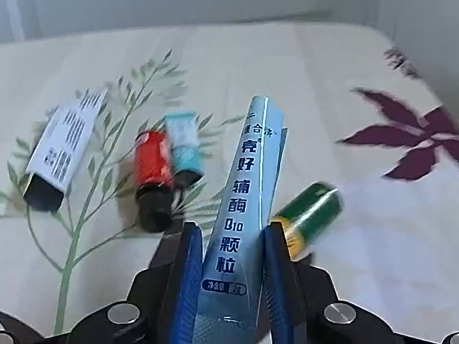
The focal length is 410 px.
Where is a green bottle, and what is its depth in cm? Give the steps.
Pixel: (309, 214)
Edge pixels: (290, 201), (323, 233)
Apparent span = √((323 - 290)² + (233 - 201)²) = 46 px
Physical span ≈ 2.4 cm
Depth = focal length × physical span / apparent span = 410 × 2.4 / 46 = 21.4 cm
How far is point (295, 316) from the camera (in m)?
0.077
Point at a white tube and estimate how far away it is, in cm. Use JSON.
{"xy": [62, 151], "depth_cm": 24.3}
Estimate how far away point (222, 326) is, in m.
0.106
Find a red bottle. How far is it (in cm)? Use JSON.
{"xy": [154, 171], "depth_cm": 23.5}
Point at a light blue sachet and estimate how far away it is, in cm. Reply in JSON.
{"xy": [243, 217], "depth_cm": 12.0}
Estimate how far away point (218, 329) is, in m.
0.106
